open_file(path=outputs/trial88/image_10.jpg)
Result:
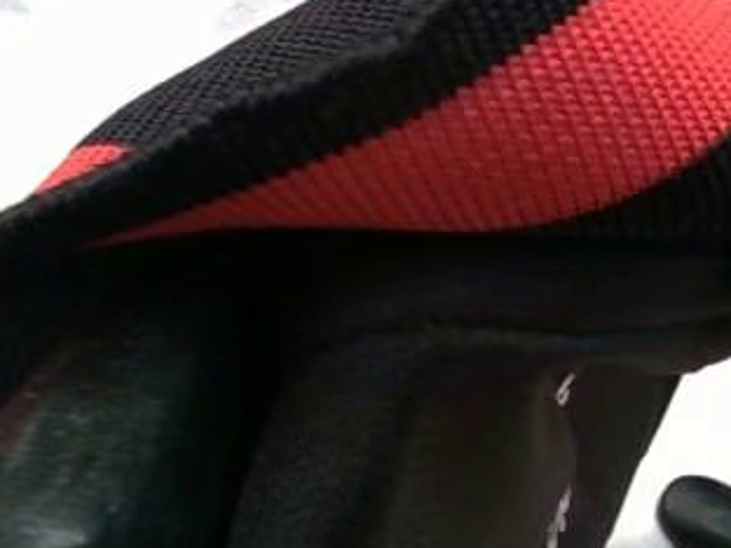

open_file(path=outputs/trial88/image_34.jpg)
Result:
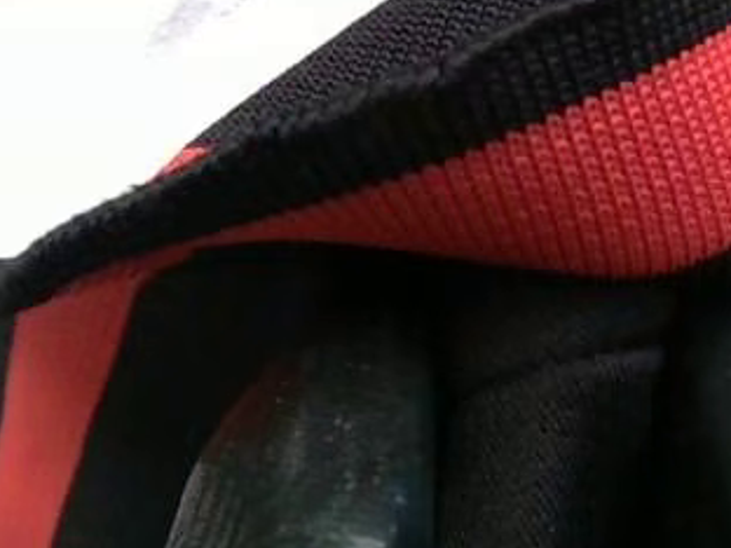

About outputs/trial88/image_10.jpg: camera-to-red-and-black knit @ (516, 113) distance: 60 mm
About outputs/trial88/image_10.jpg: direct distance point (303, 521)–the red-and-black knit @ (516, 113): 35 mm
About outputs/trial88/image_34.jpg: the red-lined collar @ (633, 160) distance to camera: 59 mm
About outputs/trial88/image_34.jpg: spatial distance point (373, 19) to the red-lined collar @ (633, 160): 23 mm
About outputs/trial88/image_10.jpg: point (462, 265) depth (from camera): 72 mm
